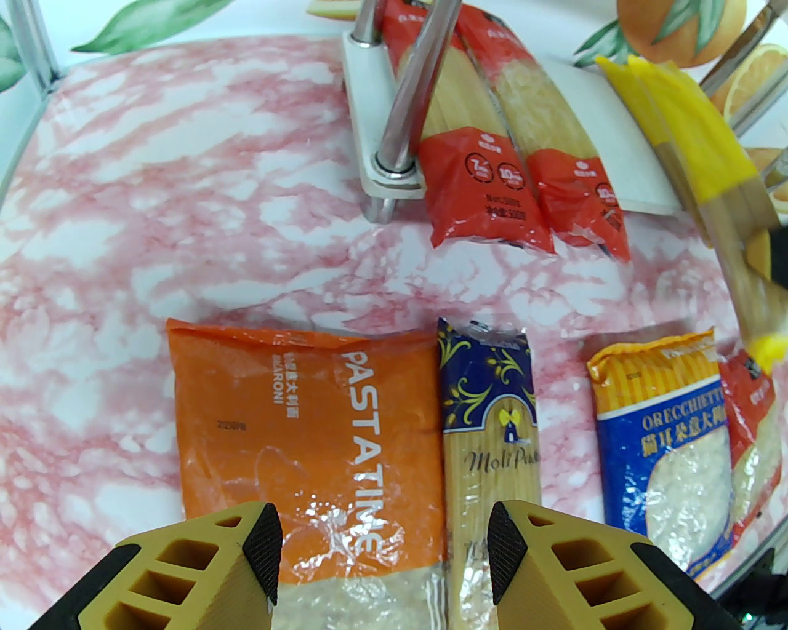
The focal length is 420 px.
With pixel x growing to the right, is the gripper's x-coordinate larger or smaller than the dark blue spaghetti pack at (489, 382)'s in the camera image?
smaller
Is the dark blue spaghetti pack at (489, 382) inside a full-height crop that spans from the image's right edge to the gripper?
yes
